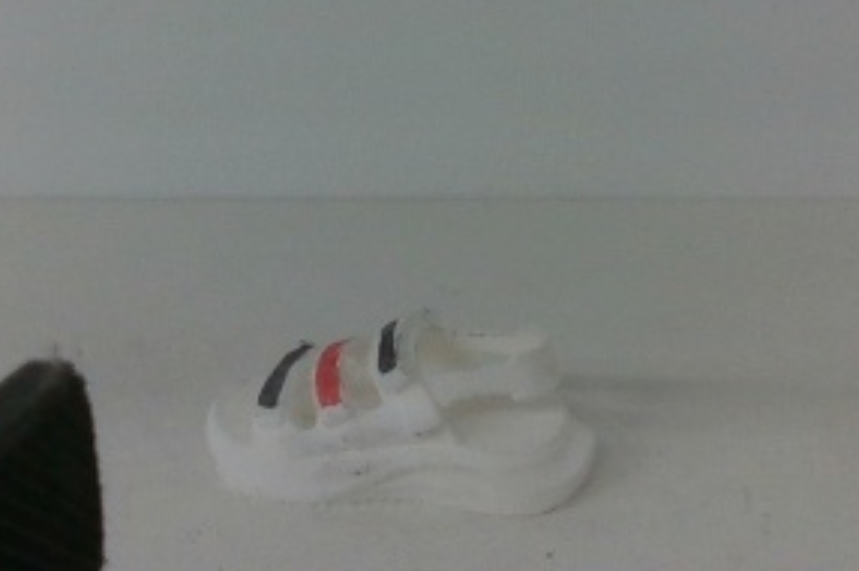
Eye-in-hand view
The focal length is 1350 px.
Operator: Find the small white thick-soled sandal and give the pixel.
Robot: (397, 419)
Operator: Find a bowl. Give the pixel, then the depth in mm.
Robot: Bowl not visible.
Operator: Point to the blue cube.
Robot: Not in the image.
